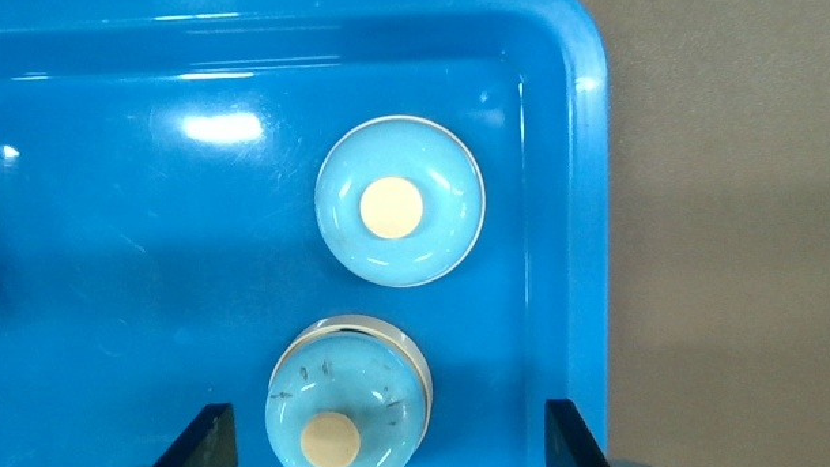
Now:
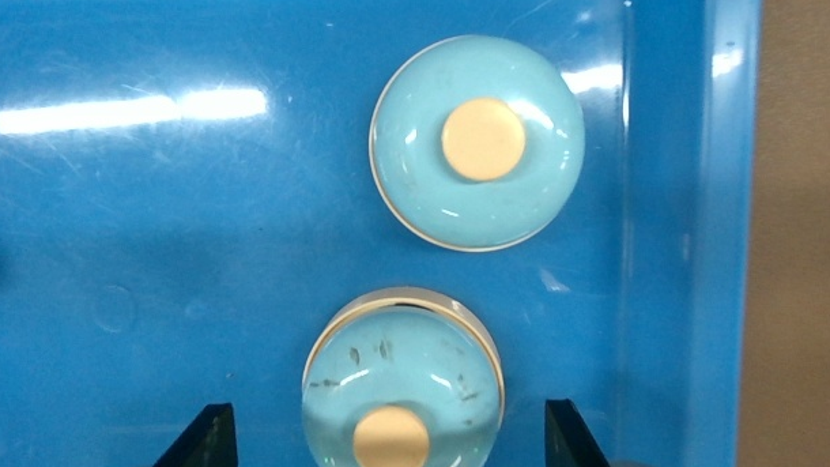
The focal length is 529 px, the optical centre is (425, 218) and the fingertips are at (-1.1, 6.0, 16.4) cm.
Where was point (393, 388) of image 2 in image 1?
[332, 398]
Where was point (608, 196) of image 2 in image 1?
[513, 231]
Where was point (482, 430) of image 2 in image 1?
[406, 428]
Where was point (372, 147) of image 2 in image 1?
[315, 207]
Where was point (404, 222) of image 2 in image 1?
[345, 265]
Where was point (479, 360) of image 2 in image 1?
[403, 373]
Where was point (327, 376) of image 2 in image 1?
[283, 389]
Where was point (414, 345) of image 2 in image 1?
[349, 363]
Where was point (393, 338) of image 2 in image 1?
[333, 358]
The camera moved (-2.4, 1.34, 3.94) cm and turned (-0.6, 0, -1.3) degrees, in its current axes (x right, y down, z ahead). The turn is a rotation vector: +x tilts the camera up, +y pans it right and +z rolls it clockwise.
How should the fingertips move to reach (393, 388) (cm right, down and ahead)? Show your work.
Match in image 1: (332, 398)
Lens distortion: small
With the camera's turn undone = (332, 398) rotated by (0.6, 0, 1.3) degrees = (328, 390)
Disparity in x = 328 − 393 = -65 px
Pixels from centre = 328 − 425 = -97 px
Depth = (focal length × move right − pixels from centre × move ahead) ÷ disparity = (529 × (-2.4) − (-97) × 3.94) ÷ (-65) = (-1269.6 − (-382.18)) ÷ (-65) = -887.42 ÷ (-65) = 13.7 cm
Right of the camera = (x − centre x) × depth ÷ focal length = (393 − 425) × 13.7 ÷ 529 = -0.8 cm
Down from the camera = (y − centre y) × depth ÷ focal length = (388 − 218) × 13.7 ÷ 529 = 4.4 cm
Offset = (right, down, depth) − fingertips = (-0.8, 4.4, 13.7) − (-1.1, 6.0, 16.4) = (0.3, -1.6, -2.7) cm
Would closing now pinch that exact spot? no
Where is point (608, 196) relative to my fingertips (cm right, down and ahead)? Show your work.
Match in image 1: (513, 231)
Lens distortion: small
With the camera's turn undone = (513, 231) rotated by (0.6, 0, 1.3) degrees = (513, 227)
Disparity in x = 513 − 608 = -95 px
Pixels from centre = 513 − 425 = 88 px
Depth = (focal length × move right − pixels from centre × move ahead) ÷ disparity = (529 × (-2.4) − 88 × 3.94) ÷ (-95) = (-1269.6 − 346.72) ÷ (-95) = -1616.32 ÷ (-95) = 17.0 cm
Right of the camera = (x − centre x) × depth ÷ focal length = (608 − 425) × 17.0 ÷ 529 = 5.9 cm
Down from the camera = (y − centre y) × depth ÷ focal length = (196 − 218) × 17.0 ÷ 529 = -0.7 cm
Offset = (right, down, depth) − fingertips = (5.9, -0.7, 17.0) − (-1.1, 6.0, 16.4) = (7.0, -6.7, 0.6) cm
Would closing now pinch that exact spot? no
